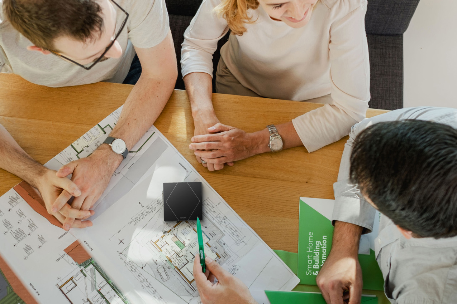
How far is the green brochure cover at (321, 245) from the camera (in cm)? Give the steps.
Edge pixels: (312, 197), (312, 285)
True size ~ 23.1 cm
Size in the image = 285 - 197 = 88 px
Focal length ~ 420 px
Depth = focal length * true size / size in the image = 420 * 23.1 / 88 = 110.2 cm
